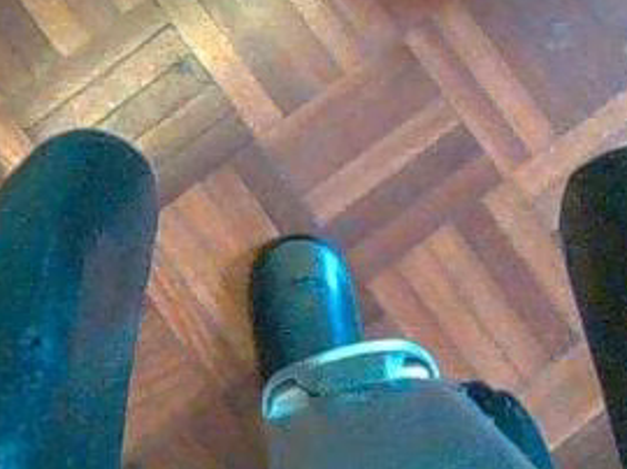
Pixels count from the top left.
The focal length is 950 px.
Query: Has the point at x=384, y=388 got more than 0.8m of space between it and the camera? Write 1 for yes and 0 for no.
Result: 0
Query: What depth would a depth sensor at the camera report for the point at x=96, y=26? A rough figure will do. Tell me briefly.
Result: About 0.62m from the camera.
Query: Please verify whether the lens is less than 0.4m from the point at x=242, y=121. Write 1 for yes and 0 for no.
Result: 0
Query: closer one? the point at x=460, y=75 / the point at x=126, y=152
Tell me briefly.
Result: The nearer one is the point at x=126, y=152.
